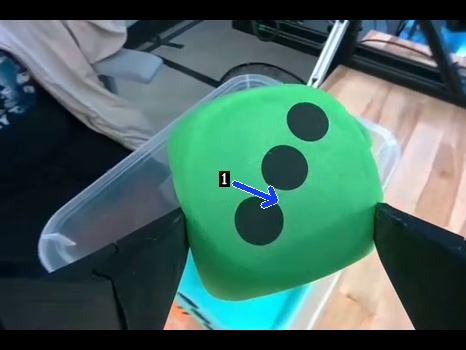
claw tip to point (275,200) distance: 1.3cm.
